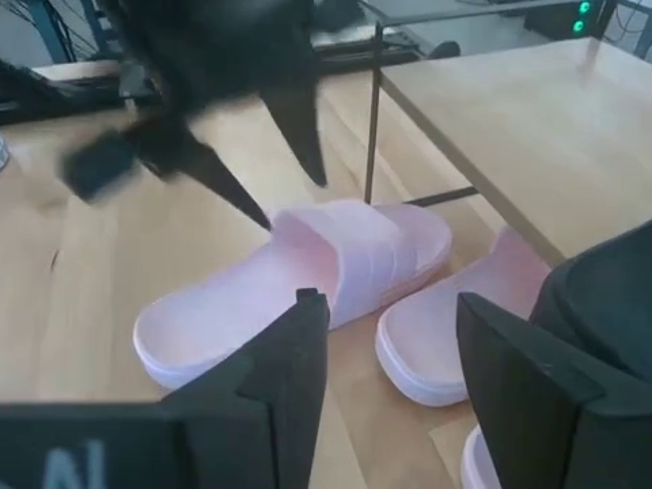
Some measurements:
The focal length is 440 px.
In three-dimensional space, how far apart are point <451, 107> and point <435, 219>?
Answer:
~12.7 centimetres.
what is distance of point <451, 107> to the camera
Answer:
~27.3 centimetres.
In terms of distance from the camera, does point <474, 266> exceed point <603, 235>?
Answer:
Yes.
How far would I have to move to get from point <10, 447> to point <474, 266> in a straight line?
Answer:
~33.4 centimetres.
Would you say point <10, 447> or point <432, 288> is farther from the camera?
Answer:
Point <432, 288>.
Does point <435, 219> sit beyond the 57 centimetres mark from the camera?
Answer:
No.
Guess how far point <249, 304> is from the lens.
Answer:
~32.7 centimetres.
